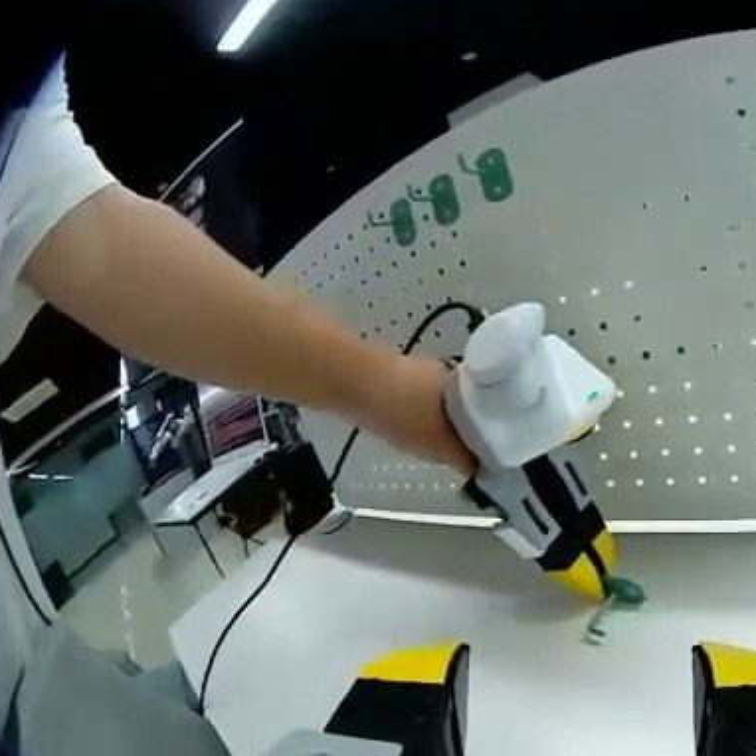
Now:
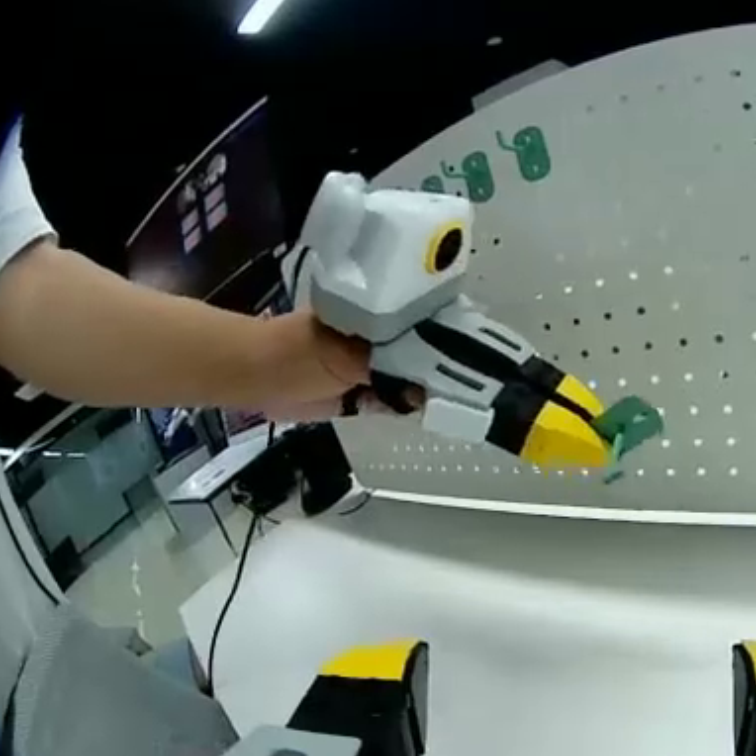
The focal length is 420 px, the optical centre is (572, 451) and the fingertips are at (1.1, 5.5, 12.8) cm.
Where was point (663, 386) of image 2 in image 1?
[628, 399]
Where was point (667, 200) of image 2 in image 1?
[625, 218]
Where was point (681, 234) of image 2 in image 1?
[641, 250]
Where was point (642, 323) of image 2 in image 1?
[604, 338]
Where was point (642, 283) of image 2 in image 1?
[603, 299]
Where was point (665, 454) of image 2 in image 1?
[633, 465]
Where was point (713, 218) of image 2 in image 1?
[672, 232]
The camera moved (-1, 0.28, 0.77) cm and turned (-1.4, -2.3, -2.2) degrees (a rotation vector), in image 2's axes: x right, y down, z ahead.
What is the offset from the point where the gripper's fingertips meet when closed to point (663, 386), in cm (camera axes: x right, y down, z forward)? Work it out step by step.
Match in image 1: (628, 399)
Lens distortion: too large to triangulate
Depth: about 29.9 cm
Right of the camera: about 6.7 cm
Down from the camera: about -4.7 cm
From the fingertips = (right, down, depth) - fingertips = (6.7, -4.7, 29.9) - (1.1, 5.5, 12.8) = (5.6, -10.2, 17.1) cm
Between the fingers? no
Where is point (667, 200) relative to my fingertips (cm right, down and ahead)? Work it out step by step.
Match in image 1: (625, 218)
Lens distortion: too large to triangulate
Depth: about 23.2 cm
Right of the camera: about 6.2 cm
Down from the camera: about -16.3 cm
From the fingertips = (right, down, depth) - fingertips = (6.2, -16.3, 23.2) - (1.1, 5.5, 12.8) = (5.1, -21.8, 10.4) cm
Between the fingers? no
